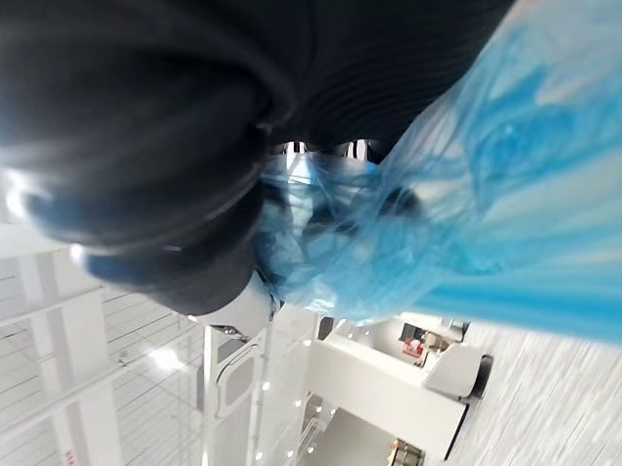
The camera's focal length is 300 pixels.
Work out whether point (478,153) or point (77,202) is the more distant one. -> point (478,153)
Report the point-to-point distance between point (176,293) and point (171,260). -> 1.3 cm
Give me the depth of point (171,260). -> 6.0 cm
Please tell me whether point (598,341) or point (591,181) is farther from the camera. -> point (598,341)
What is the distance between point (559,303) and point (591,181), measured point to point? -> 3.8 cm
How far is it from point (77,202) over to point (598,341)? -> 13.5 cm
What's the range from the camera to point (559,303)? -> 8.6 cm
